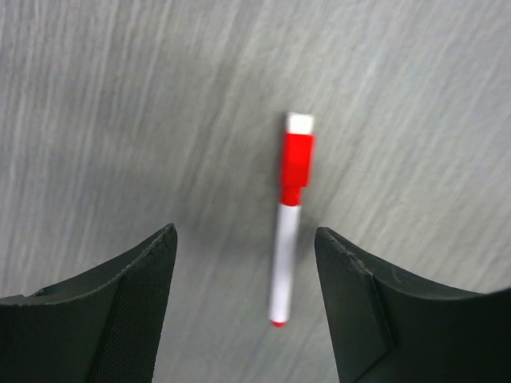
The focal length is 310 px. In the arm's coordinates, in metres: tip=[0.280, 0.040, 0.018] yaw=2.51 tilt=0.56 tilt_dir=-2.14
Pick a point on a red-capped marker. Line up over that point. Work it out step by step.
Red-capped marker: at (299, 139)
Spot straight below the gripper: (249, 224)
Gap right in the picture ≈ 0.021 m
Gap up in the picture ≈ 0.045 m
Picture right, in the arm's axes = (cos(yaw), sin(yaw)) = (cos(2.51), sin(2.51)) = (-0.807, 0.590)
Picture up, in the arm's axes = (-sin(yaw), cos(yaw)) = (-0.590, -0.807)
Move = gap right × picture right + gap up × picture up = 0.021 × (-0.807, 0.590) + 0.045 × (-0.590, -0.807) = (-0.043, -0.024) m
Goal = tip + move = (0.280, 0.040) + (-0.043, -0.024) = (0.237, 0.016) m
Distance to move = √((-0.043)² + (-0.024)²) = 0.049 m
Already lined up (within 0.02 m)? 0.049 ≥ 0.02, so no
